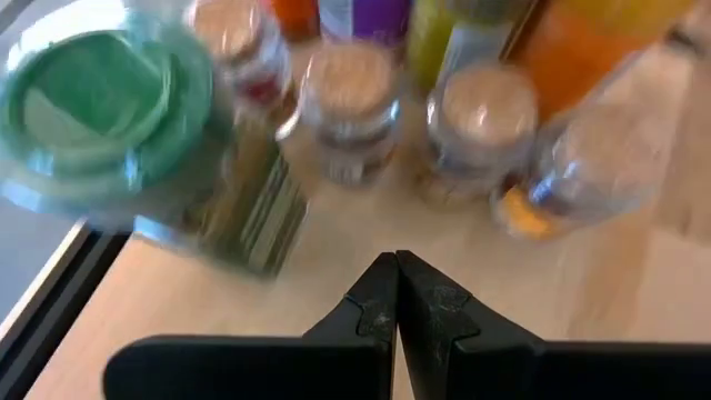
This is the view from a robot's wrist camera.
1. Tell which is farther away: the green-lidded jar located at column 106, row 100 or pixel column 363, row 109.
pixel column 363, row 109
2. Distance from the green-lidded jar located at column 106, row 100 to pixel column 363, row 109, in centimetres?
7.4 centimetres
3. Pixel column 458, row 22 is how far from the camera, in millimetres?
135 millimetres
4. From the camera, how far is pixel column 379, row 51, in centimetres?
11.7 centimetres
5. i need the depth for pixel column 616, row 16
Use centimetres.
11.4 centimetres
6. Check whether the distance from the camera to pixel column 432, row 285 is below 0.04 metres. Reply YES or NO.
NO
